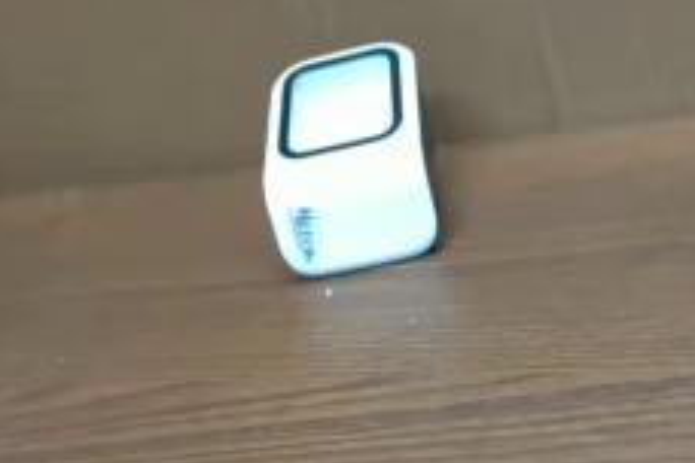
Edge to edge, the small white boxy scanner at pixel (345, 178) spans 0.092 meters.
